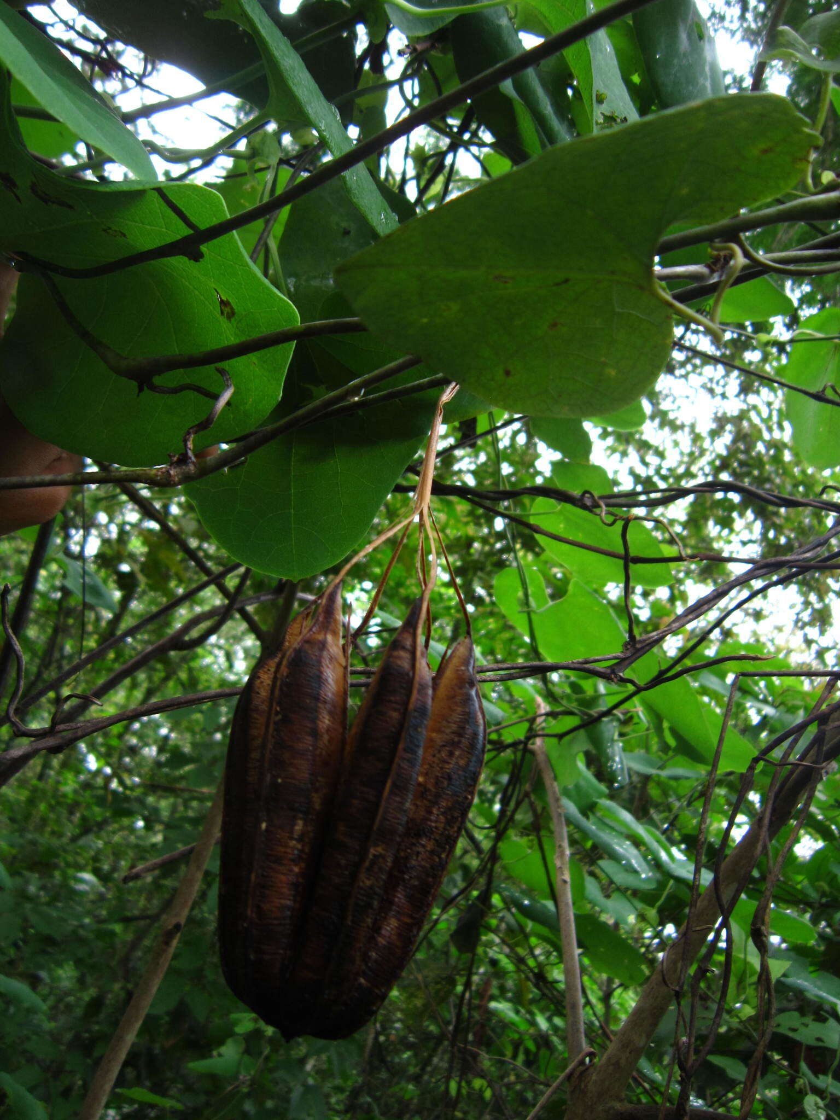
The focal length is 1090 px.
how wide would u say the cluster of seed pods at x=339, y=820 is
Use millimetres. Around 49 millimetres across.
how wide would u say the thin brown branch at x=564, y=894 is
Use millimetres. Around 6 millimetres across.
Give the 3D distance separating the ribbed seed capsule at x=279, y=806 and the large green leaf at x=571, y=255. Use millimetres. Estimated: 124 millimetres.
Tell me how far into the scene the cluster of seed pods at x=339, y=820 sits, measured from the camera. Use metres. Maybe 0.222 metres.
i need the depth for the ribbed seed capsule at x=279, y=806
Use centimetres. That's 22.3 centimetres.
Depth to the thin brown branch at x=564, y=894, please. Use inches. I'd say 18.2 inches.
